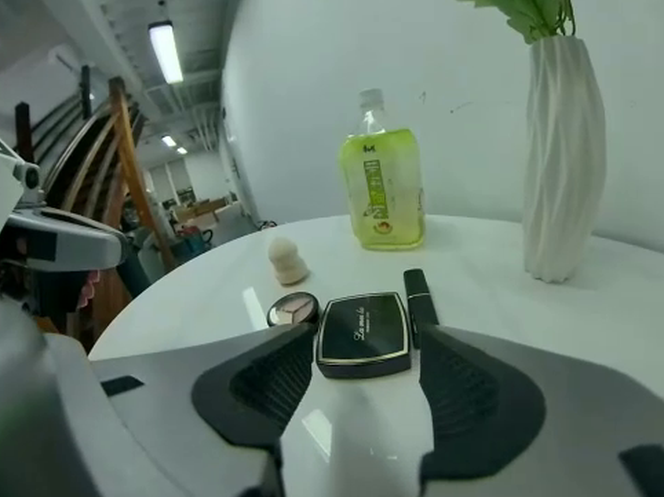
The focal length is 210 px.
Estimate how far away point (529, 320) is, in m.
0.136
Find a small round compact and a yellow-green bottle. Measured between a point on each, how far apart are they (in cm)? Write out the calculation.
Small round compact: at (299, 307), depth ~ 18.2 cm
Yellow-green bottle: at (379, 160), depth ~ 23.0 cm
Offset across the image ~ 16.8 cm
Depth offset = 23.0 - 18.2 = 4.8 cm
Distance = sqrt(offset across the image**2 + depth offset**2) = sqrt(16.8**2 + 4.8**2) = 17.5 cm
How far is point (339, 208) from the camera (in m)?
0.764
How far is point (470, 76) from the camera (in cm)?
27.1
